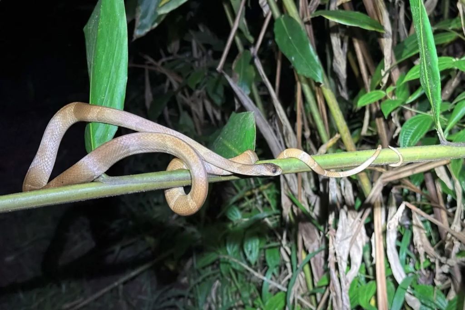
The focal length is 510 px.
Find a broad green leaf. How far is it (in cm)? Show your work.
Pixel: (350, 19)
Opposite edges: (315, 12), (382, 26)
Size in pixels = sqrt((382 - 315)^2 + (26 - 12)^2) = 68 px
Actual size: about 9.0 cm
Distance from the camera = focal length * actual size / size in pixels = 510 * 9.0 / 68 = 67.5 cm
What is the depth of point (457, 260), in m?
0.736
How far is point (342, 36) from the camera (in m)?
0.794
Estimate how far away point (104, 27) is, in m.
0.558
